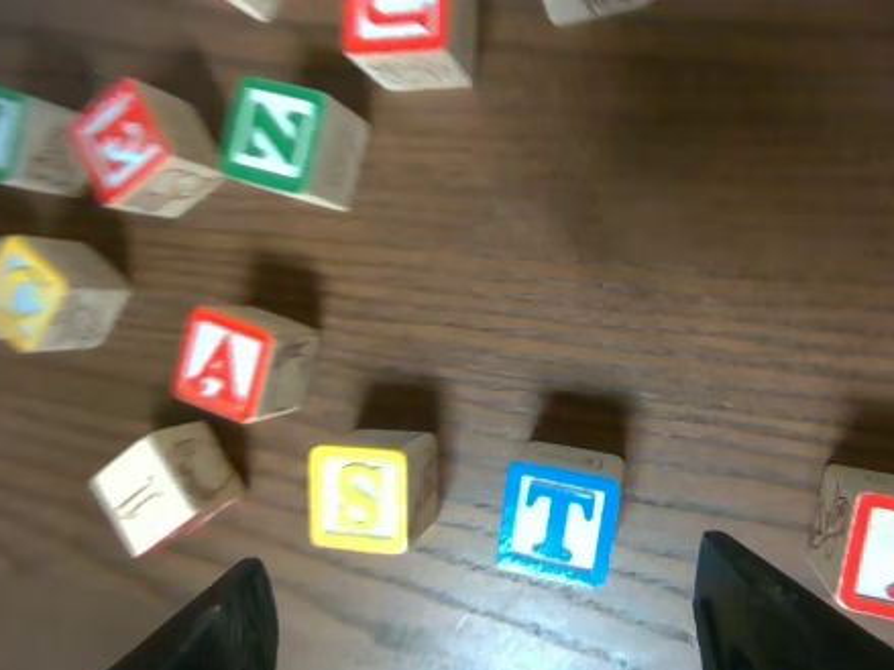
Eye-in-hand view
**Question:** Taking the top-left corner as the origin, which would have the maximum y pixel coordinate, the green-faced cube at pixel (294, 135) or the yellow-faced cube at pixel (375, 506)?
**Answer:** the yellow-faced cube

**Question:** The green-faced cube at pixel (294, 135) should sit in the middle of the final image. Adding canvas is not allowed, only trimming: which side, right or left?
**Answer:** right

**Question:** In a list sorted by decreasing x-coordinate, would an object exactly at the image centre come before or after the green-faced cube at pixel (294, 135)?
**Answer:** before

